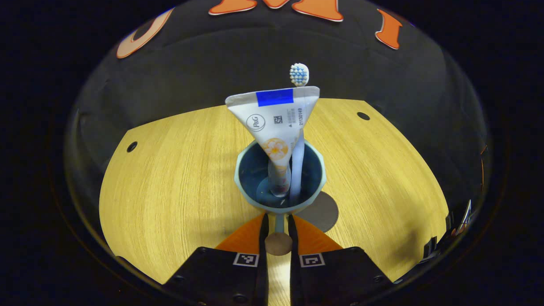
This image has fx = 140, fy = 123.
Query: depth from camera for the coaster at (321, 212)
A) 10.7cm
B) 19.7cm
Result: B
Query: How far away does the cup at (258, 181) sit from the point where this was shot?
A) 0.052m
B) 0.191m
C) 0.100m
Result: B
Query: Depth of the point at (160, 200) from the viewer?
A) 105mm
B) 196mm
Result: B
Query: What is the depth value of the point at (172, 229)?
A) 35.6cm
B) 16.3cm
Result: B
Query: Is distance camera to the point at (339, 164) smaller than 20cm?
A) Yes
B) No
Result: B
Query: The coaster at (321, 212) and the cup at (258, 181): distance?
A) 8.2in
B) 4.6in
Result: B
